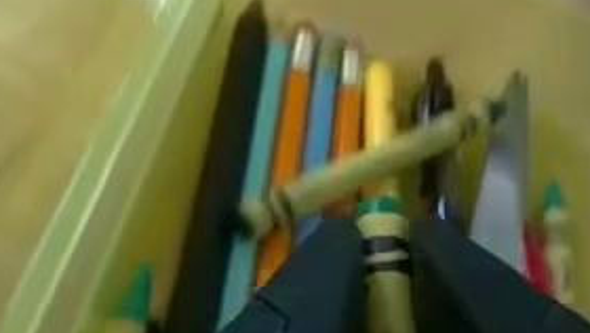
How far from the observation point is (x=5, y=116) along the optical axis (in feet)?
0.548

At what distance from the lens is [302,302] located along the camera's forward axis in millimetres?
75

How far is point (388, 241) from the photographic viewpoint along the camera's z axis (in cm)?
9.9

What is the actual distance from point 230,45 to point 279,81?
19 millimetres

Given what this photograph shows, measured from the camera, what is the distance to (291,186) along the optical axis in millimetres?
168

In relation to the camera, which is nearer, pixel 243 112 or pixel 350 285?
pixel 350 285

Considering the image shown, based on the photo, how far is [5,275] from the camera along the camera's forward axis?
14.7cm

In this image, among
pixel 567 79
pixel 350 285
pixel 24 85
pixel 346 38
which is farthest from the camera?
pixel 567 79

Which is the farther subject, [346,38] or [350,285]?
[346,38]

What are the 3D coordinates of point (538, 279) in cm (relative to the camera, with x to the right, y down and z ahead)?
(6.5, 3.0, 17.9)

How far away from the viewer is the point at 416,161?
18.4cm

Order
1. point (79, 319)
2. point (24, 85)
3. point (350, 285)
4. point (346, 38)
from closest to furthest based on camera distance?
point (350, 285)
point (79, 319)
point (24, 85)
point (346, 38)

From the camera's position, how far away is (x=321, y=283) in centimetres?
8.0

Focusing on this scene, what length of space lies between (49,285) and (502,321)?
0.350ft

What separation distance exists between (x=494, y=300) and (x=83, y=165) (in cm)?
11.7

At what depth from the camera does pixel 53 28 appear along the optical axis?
186 millimetres

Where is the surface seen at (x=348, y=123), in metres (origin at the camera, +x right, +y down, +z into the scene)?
(0.015, -0.012, 0.189)

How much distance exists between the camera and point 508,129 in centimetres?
20.2

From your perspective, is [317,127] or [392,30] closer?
[317,127]

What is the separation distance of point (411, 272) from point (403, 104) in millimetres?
113

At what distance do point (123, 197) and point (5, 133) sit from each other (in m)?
0.032

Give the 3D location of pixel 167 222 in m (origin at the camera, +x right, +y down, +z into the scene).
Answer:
(-0.029, 0.013, 0.160)
